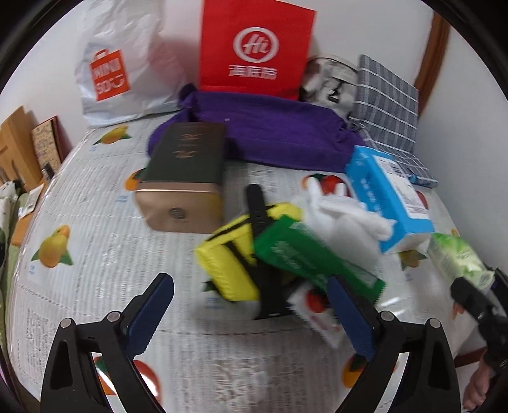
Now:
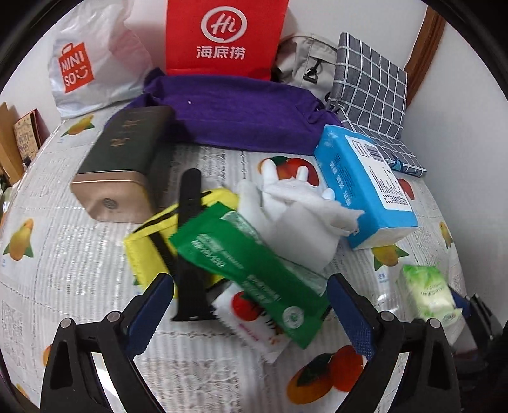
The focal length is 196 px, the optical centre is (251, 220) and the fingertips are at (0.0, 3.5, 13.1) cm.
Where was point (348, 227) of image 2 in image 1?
[386, 234]
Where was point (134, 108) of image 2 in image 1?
[179, 122]
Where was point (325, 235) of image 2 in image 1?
[370, 240]
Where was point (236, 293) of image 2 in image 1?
[308, 290]
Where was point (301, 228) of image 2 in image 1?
[354, 235]
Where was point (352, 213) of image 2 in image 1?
[389, 222]
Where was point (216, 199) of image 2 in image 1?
[282, 211]
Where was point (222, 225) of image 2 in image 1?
[293, 233]
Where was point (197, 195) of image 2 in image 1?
[263, 207]
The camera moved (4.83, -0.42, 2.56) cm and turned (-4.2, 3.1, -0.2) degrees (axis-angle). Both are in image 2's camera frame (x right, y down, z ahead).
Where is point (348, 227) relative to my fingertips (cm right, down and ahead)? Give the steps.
In image 1: (386, 234)
Lens distortion: too large to triangulate
Depth by eye ≈ 14.5 cm
Right of the camera ≈ 7.9 cm
Down from the camera ≈ 0.6 cm
Offset = (right, down, depth) − fingertips = (7.9, 0.6, 14.5) − (0.0, 3.5, 13.1) = (7.9, -2.9, 1.4) cm
If I closed now, would that point be between the fingertips? no
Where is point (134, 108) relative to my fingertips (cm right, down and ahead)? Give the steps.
In image 1: (179, 122)
Lens distortion: too large to triangulate
Depth by eye ≈ 17.1 cm
Right of the camera ≈ -13.7 cm
Down from the camera ≈ -13.1 cm
Offset = (right, down, depth) − fingertips = (-13.7, -13.1, 17.1) − (0.0, 3.5, 13.1) = (-13.7, -16.6, 4.0) cm
If I closed now, would that point be between the fingertips? no
